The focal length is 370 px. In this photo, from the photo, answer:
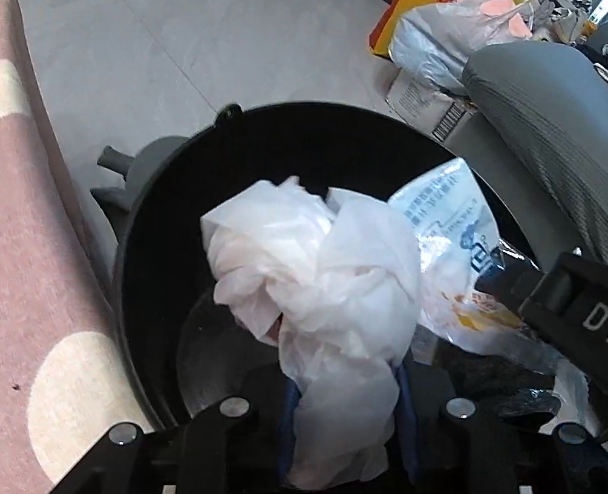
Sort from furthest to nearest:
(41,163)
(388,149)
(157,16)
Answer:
(157,16), (388,149), (41,163)

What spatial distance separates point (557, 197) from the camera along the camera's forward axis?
465 mm

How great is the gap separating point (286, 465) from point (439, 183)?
112 mm

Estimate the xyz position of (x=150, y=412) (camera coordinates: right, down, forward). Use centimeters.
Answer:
(-5.1, 5.3, 10.5)

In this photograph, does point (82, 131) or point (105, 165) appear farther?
point (82, 131)

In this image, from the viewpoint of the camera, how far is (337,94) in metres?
0.907

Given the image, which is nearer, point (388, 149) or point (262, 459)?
point (262, 459)

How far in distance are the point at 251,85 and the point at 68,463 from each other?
2.877ft

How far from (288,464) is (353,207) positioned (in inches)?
2.72

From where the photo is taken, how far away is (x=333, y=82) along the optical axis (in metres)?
0.930

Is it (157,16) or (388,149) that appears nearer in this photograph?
(388,149)

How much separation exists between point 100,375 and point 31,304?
41 millimetres

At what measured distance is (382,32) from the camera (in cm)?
101.9

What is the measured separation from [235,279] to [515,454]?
81 mm

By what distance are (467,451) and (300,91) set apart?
92.1 centimetres

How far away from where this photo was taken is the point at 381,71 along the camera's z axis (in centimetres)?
103.5

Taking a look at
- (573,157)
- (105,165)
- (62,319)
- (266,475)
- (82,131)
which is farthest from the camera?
(82,131)

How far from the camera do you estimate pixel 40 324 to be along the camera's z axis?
0.376ft

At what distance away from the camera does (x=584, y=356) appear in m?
0.057

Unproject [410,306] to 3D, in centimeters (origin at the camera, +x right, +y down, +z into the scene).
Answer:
(2.7, 1.6, 9.3)

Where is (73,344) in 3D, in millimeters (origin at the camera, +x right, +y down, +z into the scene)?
(-86, 35, 115)

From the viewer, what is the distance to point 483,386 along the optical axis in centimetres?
12.8

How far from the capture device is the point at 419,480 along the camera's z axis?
61 millimetres
